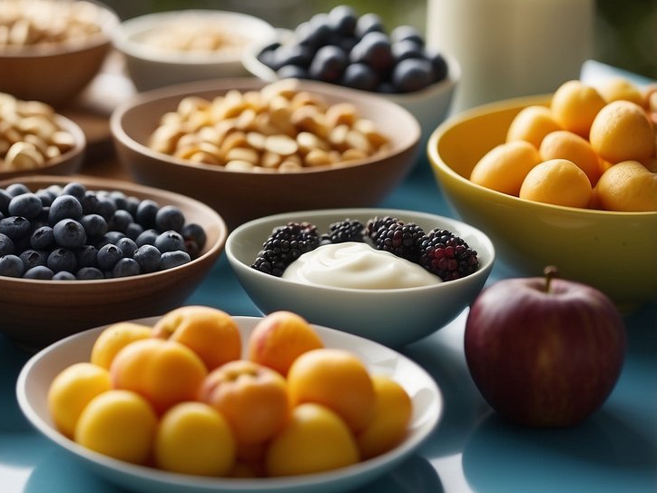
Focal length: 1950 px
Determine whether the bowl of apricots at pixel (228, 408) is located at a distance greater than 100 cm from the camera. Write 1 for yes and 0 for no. 0
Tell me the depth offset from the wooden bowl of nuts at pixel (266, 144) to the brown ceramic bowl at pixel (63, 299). About -16.7 cm.
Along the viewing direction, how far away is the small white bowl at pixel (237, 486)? That's 79.5 cm.
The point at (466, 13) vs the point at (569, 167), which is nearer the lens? I'd say the point at (569, 167).
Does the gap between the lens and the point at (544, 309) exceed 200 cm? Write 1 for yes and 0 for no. 0
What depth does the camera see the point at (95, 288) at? Roughly 93.2 cm from the viewpoint.
